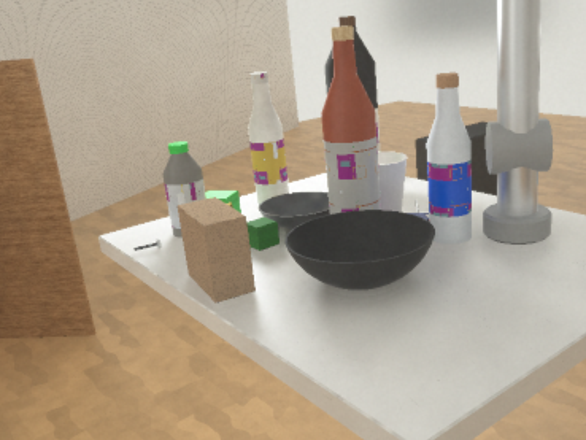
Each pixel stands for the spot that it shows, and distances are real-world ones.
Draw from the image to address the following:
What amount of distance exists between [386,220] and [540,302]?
24.4 cm

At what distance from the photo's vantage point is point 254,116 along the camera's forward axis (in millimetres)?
1074

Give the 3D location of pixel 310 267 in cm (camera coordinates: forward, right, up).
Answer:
(71.5, 2.1, -5.5)

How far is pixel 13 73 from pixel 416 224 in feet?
5.60

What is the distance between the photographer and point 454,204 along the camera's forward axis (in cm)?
83.3

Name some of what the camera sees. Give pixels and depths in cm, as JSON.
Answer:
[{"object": "block", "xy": [262, 234], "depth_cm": 90.1}, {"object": "bowl", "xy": [296, 207], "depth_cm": 104.8}, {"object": "bottle", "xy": [181, 181], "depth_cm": 96.7}]

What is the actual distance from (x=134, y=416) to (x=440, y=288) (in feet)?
4.48

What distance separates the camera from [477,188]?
2.60 m

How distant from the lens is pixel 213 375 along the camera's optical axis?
199.1cm

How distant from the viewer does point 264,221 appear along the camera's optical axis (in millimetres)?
917

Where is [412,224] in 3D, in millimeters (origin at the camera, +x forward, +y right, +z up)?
(810, 158, -6)

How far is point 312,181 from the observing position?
1.24 metres

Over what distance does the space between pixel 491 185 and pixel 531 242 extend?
75.63 inches

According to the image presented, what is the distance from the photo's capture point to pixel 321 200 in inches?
40.89

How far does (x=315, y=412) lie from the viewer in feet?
5.74
